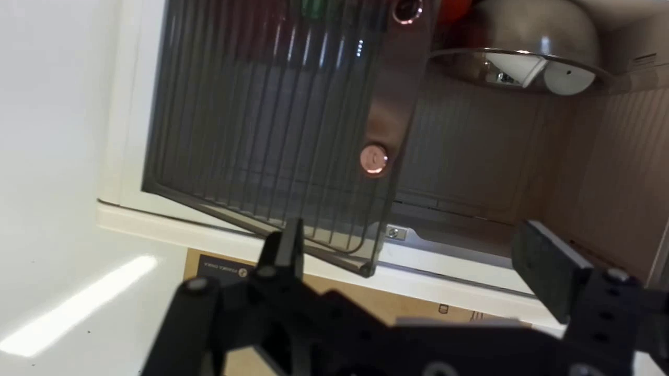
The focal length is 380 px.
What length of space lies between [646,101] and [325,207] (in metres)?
0.349

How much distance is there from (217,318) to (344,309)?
0.033 metres

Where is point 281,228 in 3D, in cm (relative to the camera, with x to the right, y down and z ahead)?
(-4.1, 3.0, 28.8)

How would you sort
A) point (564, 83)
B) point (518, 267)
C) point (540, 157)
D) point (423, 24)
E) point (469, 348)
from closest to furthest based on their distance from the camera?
1. point (469, 348)
2. point (518, 267)
3. point (423, 24)
4. point (564, 83)
5. point (540, 157)

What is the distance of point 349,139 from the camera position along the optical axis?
0.275 m

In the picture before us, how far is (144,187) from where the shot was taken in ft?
0.964

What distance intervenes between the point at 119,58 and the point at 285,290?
259 millimetres

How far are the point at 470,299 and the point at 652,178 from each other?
0.221 m

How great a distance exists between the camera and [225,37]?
0.278 meters

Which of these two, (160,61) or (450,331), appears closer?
(450,331)

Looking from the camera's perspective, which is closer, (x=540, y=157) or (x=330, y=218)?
(x=330, y=218)

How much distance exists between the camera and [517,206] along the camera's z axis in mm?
573

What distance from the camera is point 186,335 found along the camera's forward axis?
0.090 meters

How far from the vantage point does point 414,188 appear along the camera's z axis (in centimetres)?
59.3

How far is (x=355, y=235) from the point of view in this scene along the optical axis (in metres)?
0.282

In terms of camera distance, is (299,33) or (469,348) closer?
(469,348)

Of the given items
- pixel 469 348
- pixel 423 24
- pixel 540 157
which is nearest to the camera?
pixel 469 348

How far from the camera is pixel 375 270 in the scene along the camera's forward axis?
273 millimetres

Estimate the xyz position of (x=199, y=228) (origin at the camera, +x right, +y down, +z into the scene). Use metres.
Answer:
(-0.104, 0.031, 0.294)

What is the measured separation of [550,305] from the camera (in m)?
0.135

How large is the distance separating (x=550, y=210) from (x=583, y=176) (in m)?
0.082

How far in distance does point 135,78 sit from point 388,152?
0.639 ft

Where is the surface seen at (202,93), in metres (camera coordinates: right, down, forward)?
(-0.099, -0.071, 0.286)
